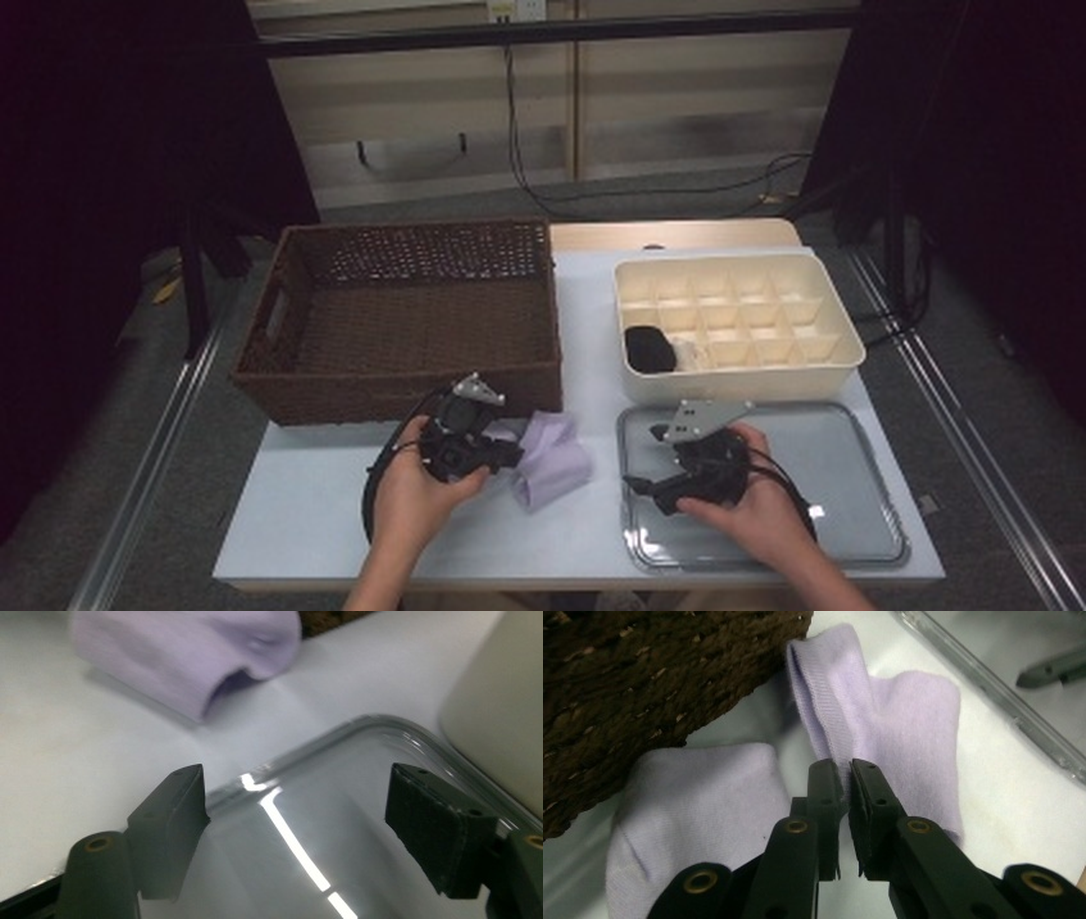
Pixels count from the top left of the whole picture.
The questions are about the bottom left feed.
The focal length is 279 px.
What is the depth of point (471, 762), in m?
0.13
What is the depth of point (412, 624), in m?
0.19
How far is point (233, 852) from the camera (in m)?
0.11
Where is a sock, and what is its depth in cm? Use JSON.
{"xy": [194, 650], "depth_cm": 13.2}
